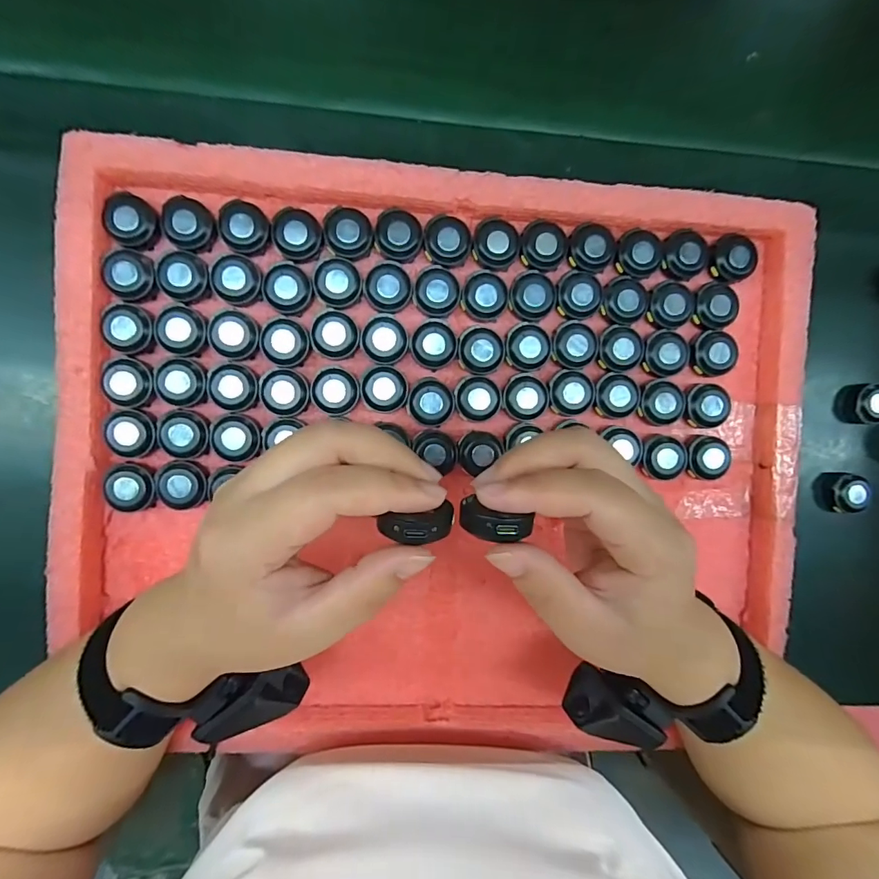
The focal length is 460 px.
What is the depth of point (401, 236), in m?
0.277
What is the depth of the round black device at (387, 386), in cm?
28.9
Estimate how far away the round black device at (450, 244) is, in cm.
28.4
